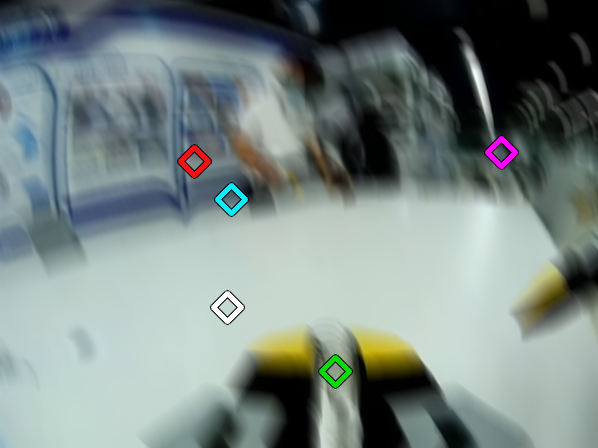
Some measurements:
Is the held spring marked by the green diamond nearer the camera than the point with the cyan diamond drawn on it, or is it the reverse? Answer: The held spring marked by the green diamond
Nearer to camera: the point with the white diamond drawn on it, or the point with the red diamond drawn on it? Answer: The point with the white diamond drawn on it
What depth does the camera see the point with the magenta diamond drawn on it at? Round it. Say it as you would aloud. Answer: Four hundred ninety-four centimetres
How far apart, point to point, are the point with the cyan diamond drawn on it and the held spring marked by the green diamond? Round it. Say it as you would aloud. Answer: Two hundred forty-four centimetres
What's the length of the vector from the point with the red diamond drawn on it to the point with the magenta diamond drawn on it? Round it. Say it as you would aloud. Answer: Six hundred seventy-four centimetres
